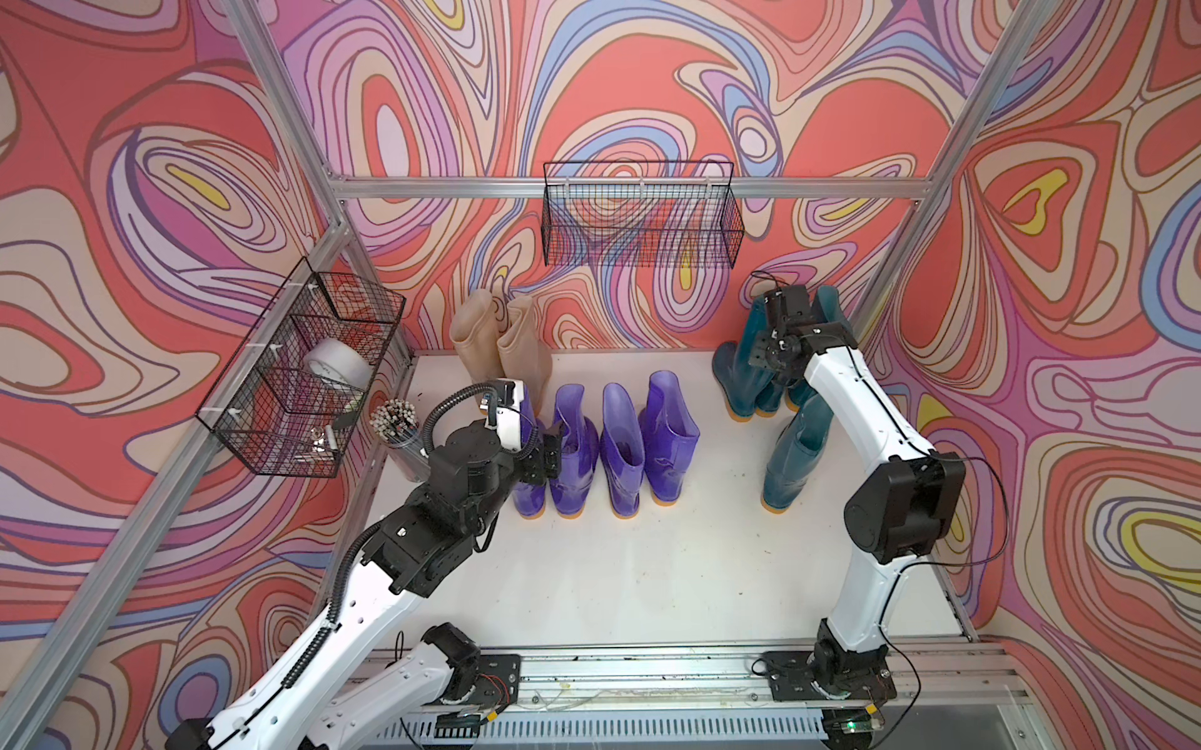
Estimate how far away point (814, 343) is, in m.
0.62
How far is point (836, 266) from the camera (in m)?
1.08
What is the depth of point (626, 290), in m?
1.13
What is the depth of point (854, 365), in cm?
58.1
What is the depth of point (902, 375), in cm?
103.0
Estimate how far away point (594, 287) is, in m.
1.13
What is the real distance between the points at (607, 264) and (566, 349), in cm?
28.2
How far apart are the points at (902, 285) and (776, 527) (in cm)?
61.9
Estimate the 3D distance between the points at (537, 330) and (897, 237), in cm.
86.2
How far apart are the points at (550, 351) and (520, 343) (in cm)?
38.0
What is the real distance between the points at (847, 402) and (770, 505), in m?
0.41
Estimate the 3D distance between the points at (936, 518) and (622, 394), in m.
0.47
